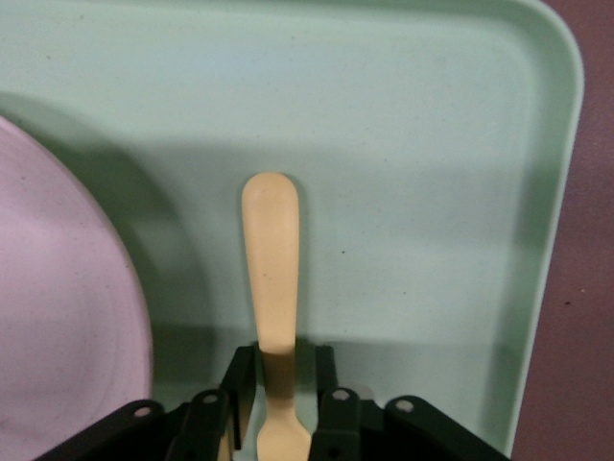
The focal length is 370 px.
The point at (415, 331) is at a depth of 0.155 m.
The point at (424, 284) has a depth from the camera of 0.152 m.
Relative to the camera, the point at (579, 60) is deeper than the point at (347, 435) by 0.033 m.
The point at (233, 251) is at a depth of 0.152 m.
